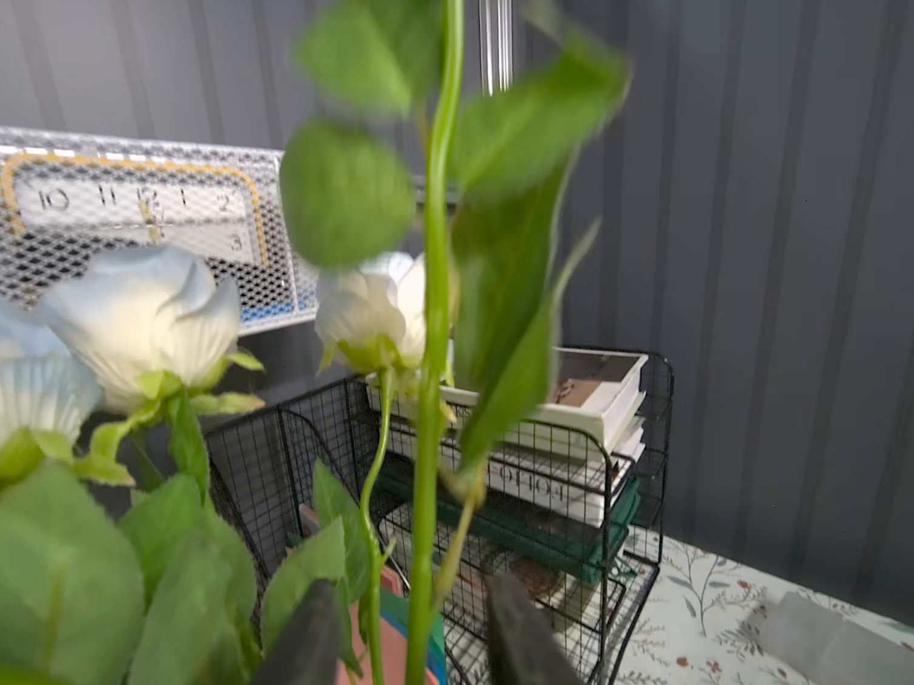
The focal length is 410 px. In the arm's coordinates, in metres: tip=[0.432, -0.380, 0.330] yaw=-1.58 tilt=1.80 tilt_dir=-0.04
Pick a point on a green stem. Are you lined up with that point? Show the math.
Green stem: at (454, 92)
Where the gripper would land if lowered straight down: (407, 595)
Offset right in the picture ≈ 0.025 m
Offset up in the picture ≈ 0.012 m
Picture right, in the arm's axes = (cos(yaw), sin(yaw)) = (cos(-1.58), sin(-1.58)) = (-0.009, -1.000)
Picture up, in the arm's axes = (-sin(yaw), cos(yaw)) = (1.000, -0.009)
Move = offset right × picture right + offset up × picture up = 0.025 × (-0.009, -1.000) + 0.012 × (1.000, -0.009) = (0.012, -0.025) m
Target = tip + move = (0.432, -0.380) + (0.012, -0.025) = (0.444, -0.405) m
Length of the move = √(0.012² + (-0.025)²) = 0.028 m
Lined up (within 0.02 m)? 0.028 ≥ 0.02, so no
